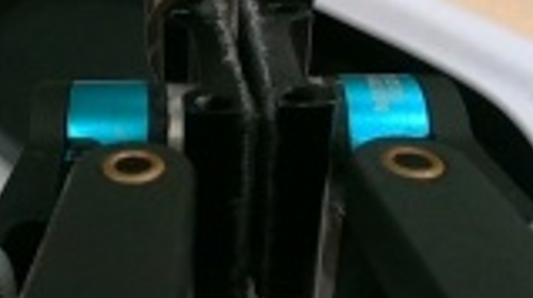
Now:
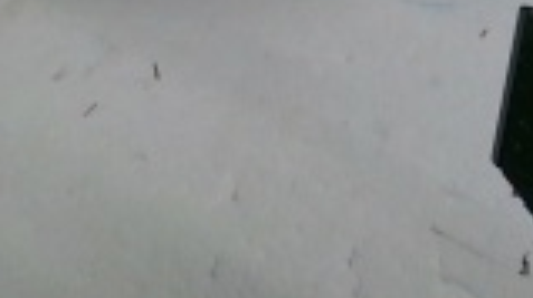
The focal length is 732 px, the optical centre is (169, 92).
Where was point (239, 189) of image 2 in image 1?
out of view
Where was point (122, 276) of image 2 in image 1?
out of view
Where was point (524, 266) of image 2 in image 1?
out of view
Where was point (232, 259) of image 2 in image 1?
out of view
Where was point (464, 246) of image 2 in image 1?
out of view
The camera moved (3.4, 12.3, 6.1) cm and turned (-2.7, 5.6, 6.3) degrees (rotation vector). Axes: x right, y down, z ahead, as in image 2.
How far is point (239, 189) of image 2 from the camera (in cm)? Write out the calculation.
Same point in image 1: out of view, so can't triangulate
Depth by eye: about 16.2 cm
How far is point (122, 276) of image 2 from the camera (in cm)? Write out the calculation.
Same point in image 1: out of view, so can't triangulate
Depth by eye: about 14.9 cm
